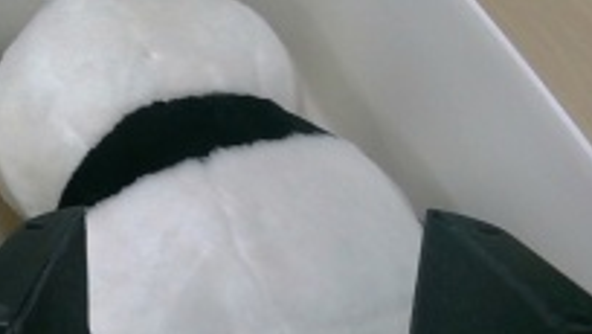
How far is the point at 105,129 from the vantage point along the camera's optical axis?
0.723ft

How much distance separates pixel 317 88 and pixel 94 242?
0.18m

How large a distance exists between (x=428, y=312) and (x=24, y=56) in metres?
0.19

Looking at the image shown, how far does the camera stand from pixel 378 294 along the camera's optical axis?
0.19 meters

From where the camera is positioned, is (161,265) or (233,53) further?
(233,53)

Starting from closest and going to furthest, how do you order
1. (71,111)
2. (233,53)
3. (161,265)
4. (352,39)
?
(161,265)
(71,111)
(233,53)
(352,39)

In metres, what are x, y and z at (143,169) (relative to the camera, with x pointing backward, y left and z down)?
(-0.202, 0.050, 0.001)

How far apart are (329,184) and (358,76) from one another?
11.5 centimetres

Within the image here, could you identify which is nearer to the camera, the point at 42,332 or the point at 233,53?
the point at 42,332

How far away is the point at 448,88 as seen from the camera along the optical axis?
25.8cm

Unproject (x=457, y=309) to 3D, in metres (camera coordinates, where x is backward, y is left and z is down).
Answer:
(-0.098, -0.024, 0.021)

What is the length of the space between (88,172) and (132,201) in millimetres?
30

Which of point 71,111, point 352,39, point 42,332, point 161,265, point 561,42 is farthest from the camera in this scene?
point 561,42

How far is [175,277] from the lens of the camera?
176 millimetres

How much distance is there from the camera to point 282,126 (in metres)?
0.23

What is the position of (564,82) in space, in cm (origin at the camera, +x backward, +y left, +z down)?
(-39.8, -15.2, -4.8)

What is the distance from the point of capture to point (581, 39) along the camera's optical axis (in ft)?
1.37

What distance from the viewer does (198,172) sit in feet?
0.65

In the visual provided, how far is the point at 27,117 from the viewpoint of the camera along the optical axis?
0.23m

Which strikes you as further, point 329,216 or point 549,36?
point 549,36

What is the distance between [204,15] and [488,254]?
18.7 centimetres

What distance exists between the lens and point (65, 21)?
0.24 metres

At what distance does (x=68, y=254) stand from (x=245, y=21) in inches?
7.49
